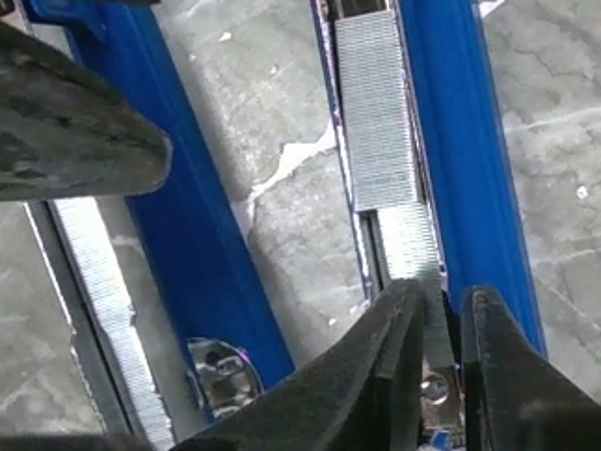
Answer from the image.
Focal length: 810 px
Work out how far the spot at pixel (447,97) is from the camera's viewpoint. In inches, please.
6.4 in
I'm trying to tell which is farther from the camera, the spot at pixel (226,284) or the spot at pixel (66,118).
the spot at pixel (226,284)
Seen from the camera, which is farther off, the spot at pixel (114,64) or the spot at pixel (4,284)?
the spot at pixel (4,284)
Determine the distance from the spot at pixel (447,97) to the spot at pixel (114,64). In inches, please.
2.9 in
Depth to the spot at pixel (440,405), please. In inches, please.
5.8 in
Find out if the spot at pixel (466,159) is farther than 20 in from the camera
nope
